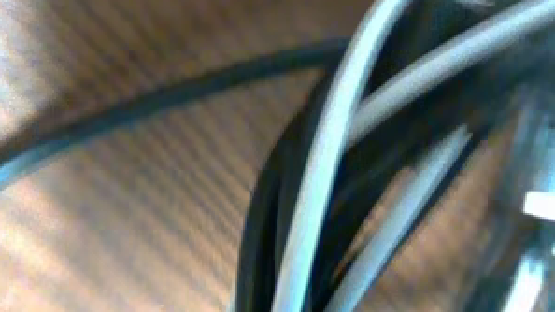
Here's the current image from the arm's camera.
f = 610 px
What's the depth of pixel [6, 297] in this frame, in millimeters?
121
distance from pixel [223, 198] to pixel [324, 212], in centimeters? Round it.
5
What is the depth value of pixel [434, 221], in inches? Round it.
7
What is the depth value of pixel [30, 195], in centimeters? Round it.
11
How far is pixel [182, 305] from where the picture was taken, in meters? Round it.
0.14
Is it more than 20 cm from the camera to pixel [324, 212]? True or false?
false
